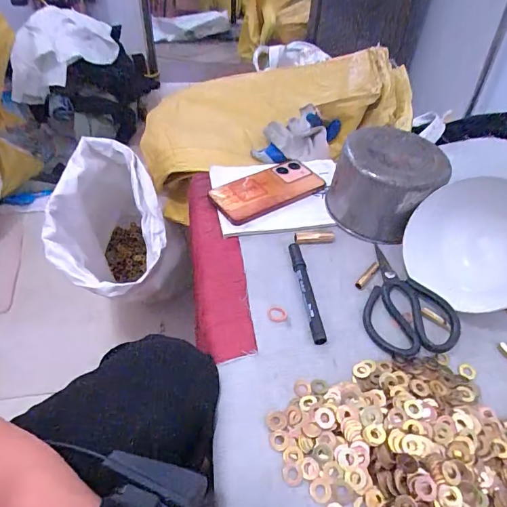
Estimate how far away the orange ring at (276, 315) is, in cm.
42.9
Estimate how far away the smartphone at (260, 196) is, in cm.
56.8
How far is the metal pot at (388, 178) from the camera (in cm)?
52.3
